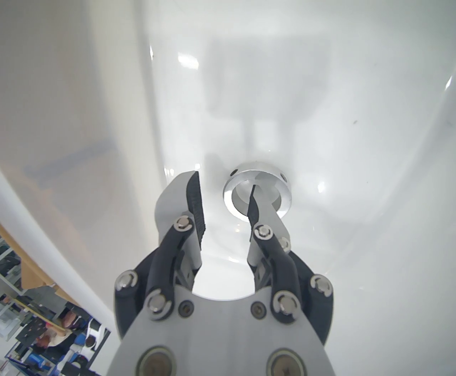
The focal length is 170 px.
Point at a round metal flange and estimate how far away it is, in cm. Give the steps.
Position in the image: (250, 174)
Endpoints: (223, 195), (290, 186)
Apparent size = √((290 − 223)² + (195 − 186)²) = 68 px
True size ≈ 5.0 cm
Depth = focal length × true size / apparent size = 170 × 5.0 / 68 = 12.5 cm
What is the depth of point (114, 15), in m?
0.10
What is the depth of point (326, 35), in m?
0.08
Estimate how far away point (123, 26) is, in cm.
9.9
